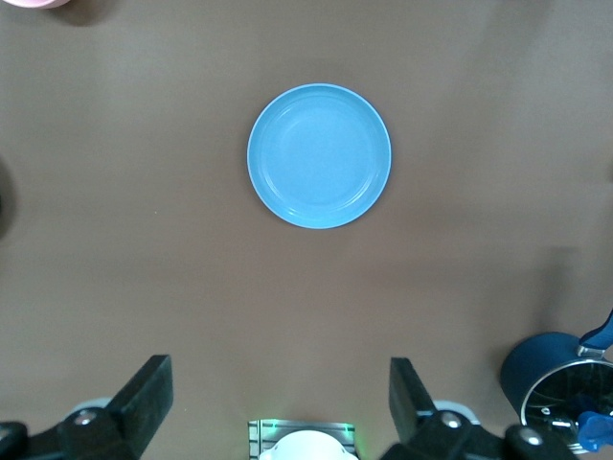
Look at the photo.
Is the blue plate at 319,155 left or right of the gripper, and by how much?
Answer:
Just about 1.2 inches to the right.
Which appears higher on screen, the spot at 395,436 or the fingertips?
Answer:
In the picture, the fingertips appear higher than the spot at 395,436.
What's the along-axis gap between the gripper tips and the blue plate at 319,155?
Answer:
About 15.1 inches.
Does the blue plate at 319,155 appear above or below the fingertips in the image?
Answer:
In the image, the blue plate at 319,155 is above the fingertips.
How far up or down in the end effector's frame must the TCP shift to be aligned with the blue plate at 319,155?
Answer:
Move the gripper 4.9 inches up.
